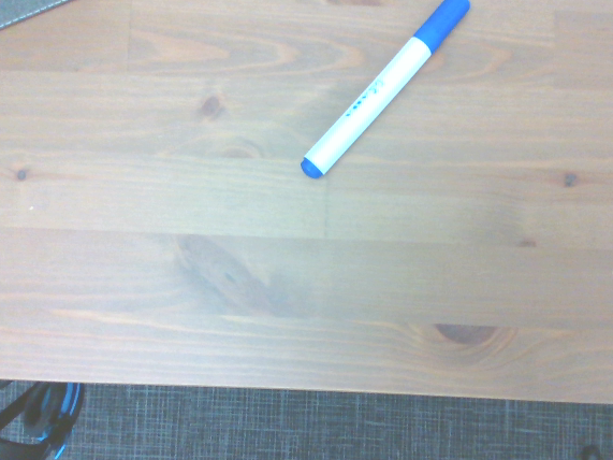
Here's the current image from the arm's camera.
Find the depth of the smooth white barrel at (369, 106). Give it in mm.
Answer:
I'd estimate 379 millimeters.
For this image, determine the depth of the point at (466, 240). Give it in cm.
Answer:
It's about 38.9 centimeters away.
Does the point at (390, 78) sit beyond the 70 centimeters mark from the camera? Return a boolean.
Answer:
false
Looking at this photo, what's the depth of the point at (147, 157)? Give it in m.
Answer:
Approximately 0.392 meters.
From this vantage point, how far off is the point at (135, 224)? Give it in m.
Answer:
It's 0.389 meters away.
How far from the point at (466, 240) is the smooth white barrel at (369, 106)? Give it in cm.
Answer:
They're about 9.8 centimeters apart.
